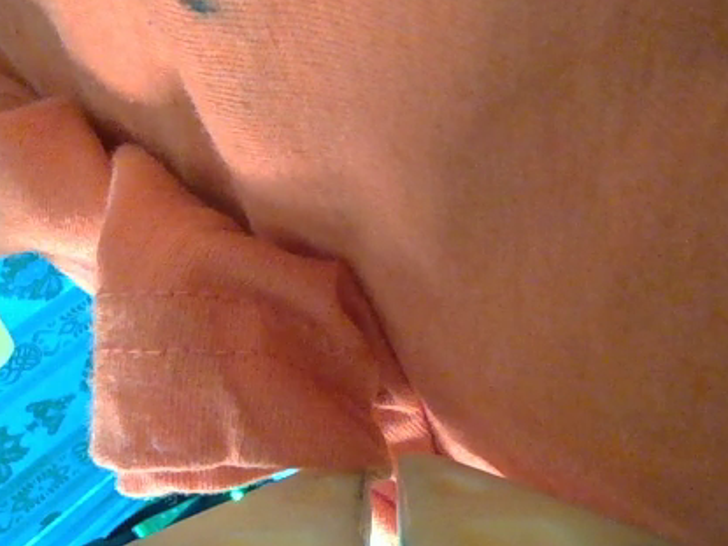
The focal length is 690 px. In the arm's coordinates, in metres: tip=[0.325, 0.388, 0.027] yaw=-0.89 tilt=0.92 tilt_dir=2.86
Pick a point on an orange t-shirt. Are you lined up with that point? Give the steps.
Orange t-shirt: pixel (485, 134)
Where the gripper would land if lowered straight down: (442, 427)
Error right in the image ≈ -0.002 m
Error up in the image ≈ 0.057 m
Image right, in the arm's axes = (cos(yaw), sin(yaw)) = (cos(-0.89), sin(-0.89)) = (0.629, -0.777)
Image up, in the arm's axes = (-sin(yaw), cos(yaw)) = (0.777, 0.629)
Move = error right × image right + error up × image up = -0.002 × (0.629, -0.777) + 0.057 × (0.777, 0.629) = (0.043, 0.037) m
Target = tip + move = (0.325, 0.388) + (0.043, 0.037) = (0.368, 0.425) m
Distance to move = √(0.043² + 0.037²) = 0.057 m
Lined up (within 0.02 m)? 0.057 ≥ 0.02, so no
